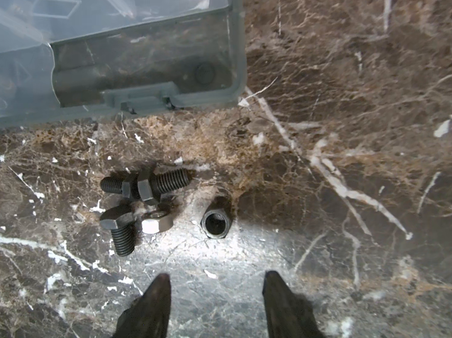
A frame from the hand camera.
With pixel x growing to the right, is the gripper's x-coordinate larger or smaller than the silver nut at (x=155, y=222)'s in the camera image? -> Larger.
What sign is the silver nut at (x=155, y=222)'s horizontal offset from centre if rightward counts as positive, negative or positive? -> Negative.
